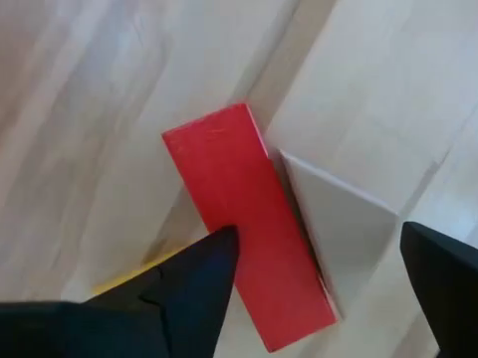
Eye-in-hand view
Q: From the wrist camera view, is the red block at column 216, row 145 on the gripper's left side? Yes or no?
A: Yes.
